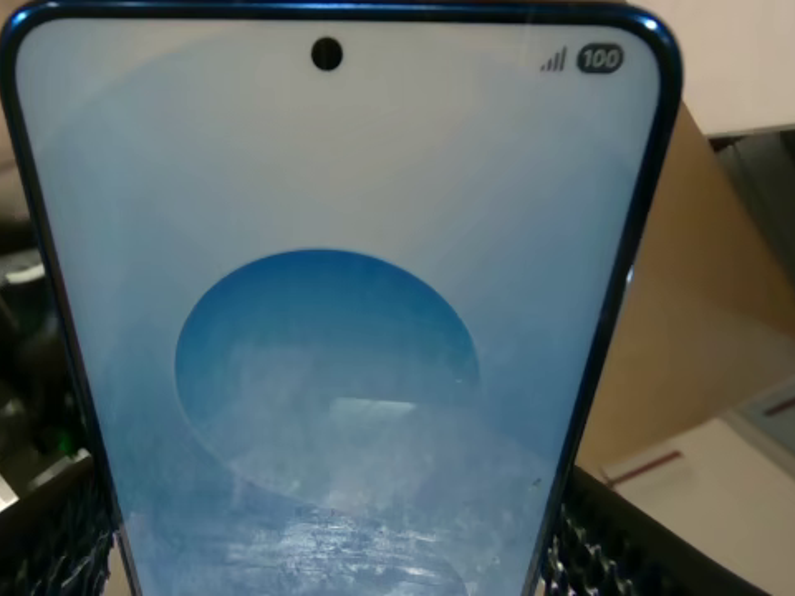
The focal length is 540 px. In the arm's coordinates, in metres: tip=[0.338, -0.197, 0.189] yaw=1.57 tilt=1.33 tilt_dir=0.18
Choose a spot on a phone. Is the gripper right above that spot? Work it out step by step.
Phone: pixel (338, 182)
Going straight down, the gripper lands at: (328, 489)
Gap right in the picture: about 0.031 m
Gap up in the picture: about 0.020 m
Picture right, in the arm's axes = (cos(yaw), sin(yaw)) = (cos(1.57), sin(1.57)) = (0.001, 1.000)
Picture up, in the arm's axes = (-sin(yaw), cos(yaw)) = (-1.000, 0.001)
Move = gap right * picture right + gap up * picture up = 0.031 * (0.001, 1.000) + 0.020 * (-1.000, 0.001) = (-0.020, 0.031) m
New position = tip + move = (0.338, -0.197) + (-0.020, 0.031) = (0.318, -0.166) m
Distance to move = sqrt((-0.020)^2 + 0.031^2) = 0.037 m
Lined up (within 0.02 m)? 0.037 >= 0.02, so no
